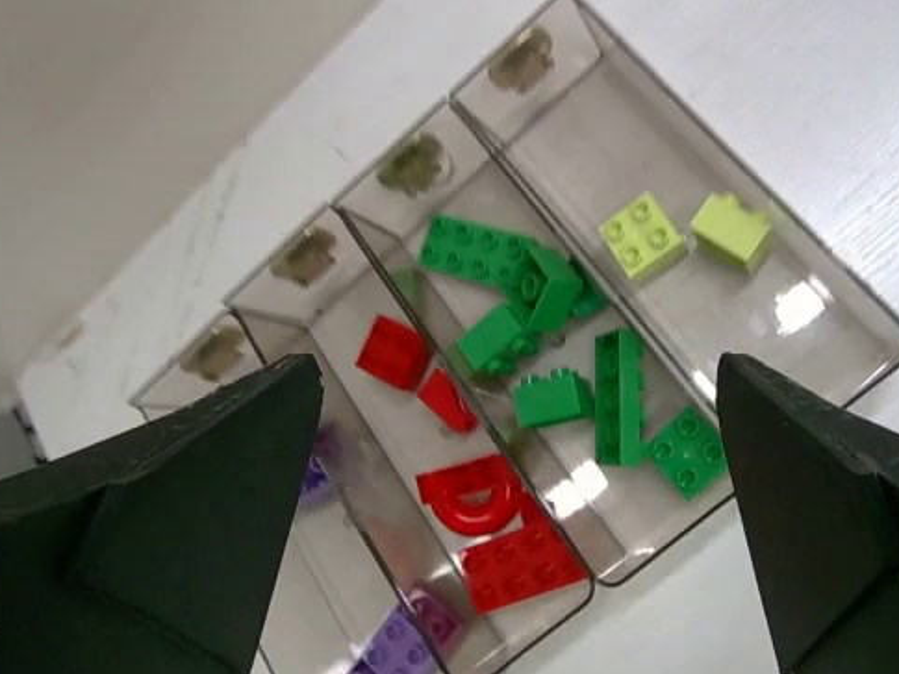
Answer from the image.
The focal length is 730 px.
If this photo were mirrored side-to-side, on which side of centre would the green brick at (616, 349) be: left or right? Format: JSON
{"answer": "left"}
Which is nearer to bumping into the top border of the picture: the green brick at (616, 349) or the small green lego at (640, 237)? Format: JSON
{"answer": "the small green lego"}
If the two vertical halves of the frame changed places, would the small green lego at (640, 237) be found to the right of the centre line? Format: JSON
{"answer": "no"}
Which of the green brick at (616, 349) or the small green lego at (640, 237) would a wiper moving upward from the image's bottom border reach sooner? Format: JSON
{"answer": "the green brick"}
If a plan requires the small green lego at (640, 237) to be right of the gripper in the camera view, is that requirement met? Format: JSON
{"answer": "yes"}
